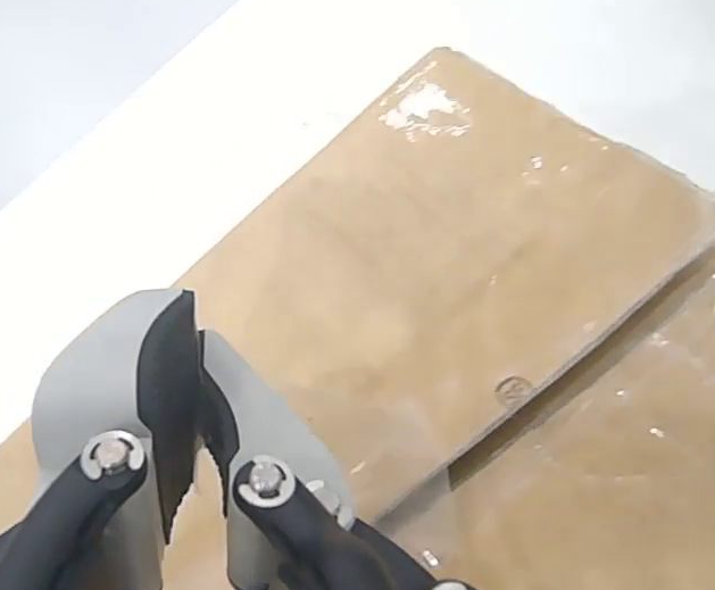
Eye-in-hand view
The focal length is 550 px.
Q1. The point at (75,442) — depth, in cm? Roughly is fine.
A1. 8 cm.

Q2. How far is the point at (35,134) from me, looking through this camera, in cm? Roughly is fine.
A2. 131 cm.

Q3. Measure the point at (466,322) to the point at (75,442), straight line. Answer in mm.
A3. 137 mm.

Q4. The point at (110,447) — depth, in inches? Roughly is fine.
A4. 3 in.

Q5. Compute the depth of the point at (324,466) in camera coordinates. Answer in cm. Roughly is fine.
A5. 9 cm.

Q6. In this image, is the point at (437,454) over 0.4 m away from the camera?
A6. No.

